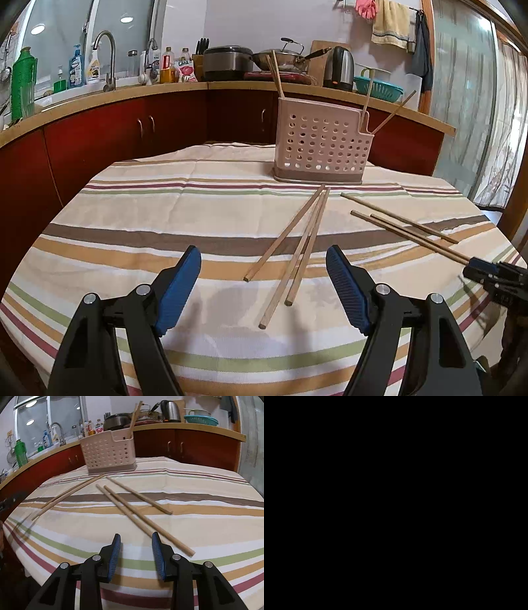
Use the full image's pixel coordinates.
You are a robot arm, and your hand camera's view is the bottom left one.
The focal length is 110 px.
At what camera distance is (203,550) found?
10.2cm

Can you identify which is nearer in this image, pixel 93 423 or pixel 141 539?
pixel 141 539

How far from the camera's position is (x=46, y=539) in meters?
0.150

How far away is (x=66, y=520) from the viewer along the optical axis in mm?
186

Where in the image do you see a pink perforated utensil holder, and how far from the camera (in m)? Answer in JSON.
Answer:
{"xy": [108, 456], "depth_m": 0.331}

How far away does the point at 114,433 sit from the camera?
32.9 cm

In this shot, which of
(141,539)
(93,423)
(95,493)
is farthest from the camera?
(93,423)

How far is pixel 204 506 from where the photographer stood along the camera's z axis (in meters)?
0.160

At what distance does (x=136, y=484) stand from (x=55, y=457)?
0.826 meters

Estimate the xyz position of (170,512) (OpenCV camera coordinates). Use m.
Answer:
(0.058, 0.013, 0.158)

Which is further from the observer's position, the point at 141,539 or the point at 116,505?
the point at 116,505

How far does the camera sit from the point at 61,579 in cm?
4.7

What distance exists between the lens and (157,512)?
0.555ft

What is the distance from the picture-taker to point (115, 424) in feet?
3.078

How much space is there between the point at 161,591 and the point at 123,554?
0.060 meters

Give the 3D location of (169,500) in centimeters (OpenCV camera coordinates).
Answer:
(6.5, -0.6, 18.9)

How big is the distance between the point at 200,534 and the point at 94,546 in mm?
142

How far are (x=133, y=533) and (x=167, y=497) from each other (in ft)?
0.320
